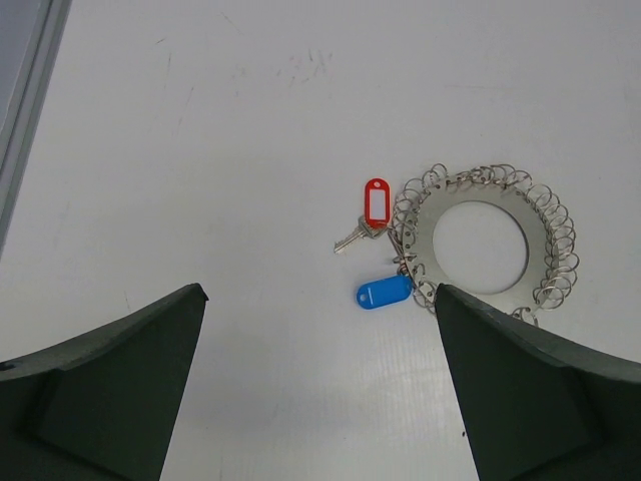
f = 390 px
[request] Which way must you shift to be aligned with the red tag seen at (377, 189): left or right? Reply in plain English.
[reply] Looks like right.
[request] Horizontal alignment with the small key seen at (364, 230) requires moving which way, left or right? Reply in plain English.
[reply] It's right for the small key seen at (364, 230).
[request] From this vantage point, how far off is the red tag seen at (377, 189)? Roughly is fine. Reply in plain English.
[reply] It's roughly 355 mm from the lens.
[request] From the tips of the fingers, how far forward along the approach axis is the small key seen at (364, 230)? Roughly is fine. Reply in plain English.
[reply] Estimated 147 mm.
